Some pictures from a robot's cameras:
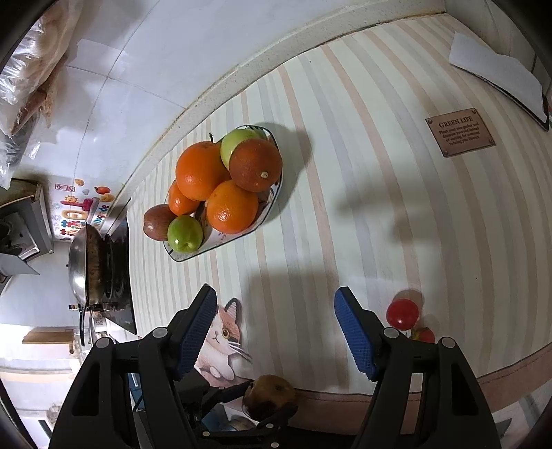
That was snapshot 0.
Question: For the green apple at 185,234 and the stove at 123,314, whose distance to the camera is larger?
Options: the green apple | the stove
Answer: the stove

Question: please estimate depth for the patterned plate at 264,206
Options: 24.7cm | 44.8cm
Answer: 24.7cm

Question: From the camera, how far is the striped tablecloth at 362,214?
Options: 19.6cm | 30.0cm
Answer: 19.6cm

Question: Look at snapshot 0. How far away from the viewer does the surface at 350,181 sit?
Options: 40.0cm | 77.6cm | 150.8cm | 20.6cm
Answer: 20.6cm

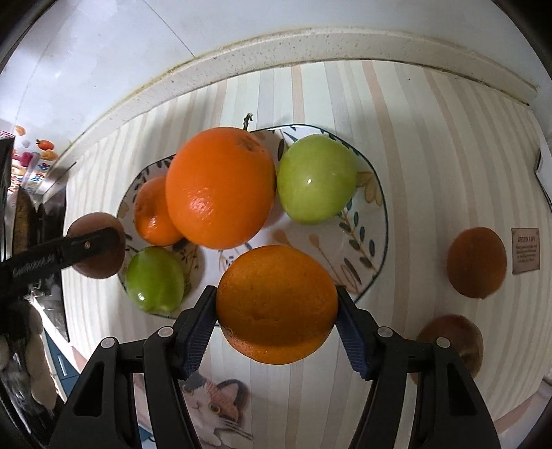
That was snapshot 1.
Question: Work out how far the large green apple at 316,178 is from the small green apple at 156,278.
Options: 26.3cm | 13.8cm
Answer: 13.8cm

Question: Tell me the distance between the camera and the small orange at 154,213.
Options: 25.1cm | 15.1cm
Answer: 15.1cm

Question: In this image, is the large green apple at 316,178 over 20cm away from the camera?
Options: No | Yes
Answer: No

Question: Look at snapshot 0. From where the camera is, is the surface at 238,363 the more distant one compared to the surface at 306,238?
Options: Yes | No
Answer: Yes

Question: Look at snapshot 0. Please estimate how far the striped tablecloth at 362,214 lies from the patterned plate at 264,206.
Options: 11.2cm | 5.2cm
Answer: 11.2cm

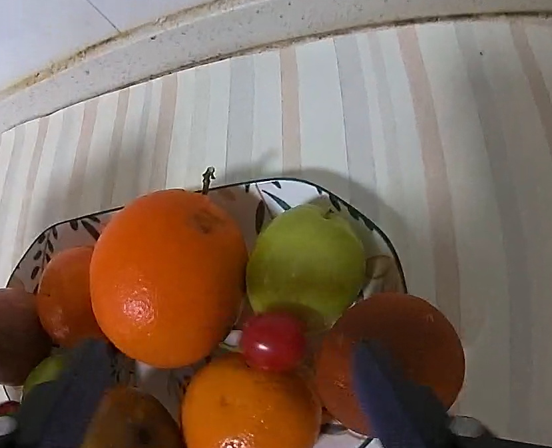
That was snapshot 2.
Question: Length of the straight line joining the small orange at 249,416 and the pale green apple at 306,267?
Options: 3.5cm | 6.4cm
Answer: 6.4cm

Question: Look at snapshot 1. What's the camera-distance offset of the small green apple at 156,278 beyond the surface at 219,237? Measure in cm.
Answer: 2.2cm

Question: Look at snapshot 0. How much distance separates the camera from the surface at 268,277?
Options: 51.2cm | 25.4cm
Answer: 25.4cm

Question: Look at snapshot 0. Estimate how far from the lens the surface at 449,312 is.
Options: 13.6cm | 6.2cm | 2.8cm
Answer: 13.6cm

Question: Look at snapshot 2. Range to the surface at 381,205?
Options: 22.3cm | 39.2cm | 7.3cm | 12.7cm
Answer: 22.3cm

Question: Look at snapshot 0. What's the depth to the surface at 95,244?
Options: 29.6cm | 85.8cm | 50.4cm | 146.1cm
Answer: 50.4cm

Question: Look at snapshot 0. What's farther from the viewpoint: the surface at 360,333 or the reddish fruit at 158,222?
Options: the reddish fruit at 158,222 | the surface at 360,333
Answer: the reddish fruit at 158,222

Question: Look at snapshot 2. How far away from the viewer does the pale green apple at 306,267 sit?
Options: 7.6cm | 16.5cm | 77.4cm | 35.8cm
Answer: 16.5cm

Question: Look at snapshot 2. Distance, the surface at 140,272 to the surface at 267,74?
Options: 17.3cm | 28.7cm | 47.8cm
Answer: 17.3cm

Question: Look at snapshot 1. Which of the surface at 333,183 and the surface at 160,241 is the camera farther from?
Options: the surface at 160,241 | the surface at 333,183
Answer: the surface at 160,241

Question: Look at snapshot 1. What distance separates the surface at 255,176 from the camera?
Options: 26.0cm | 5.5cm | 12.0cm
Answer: 12.0cm

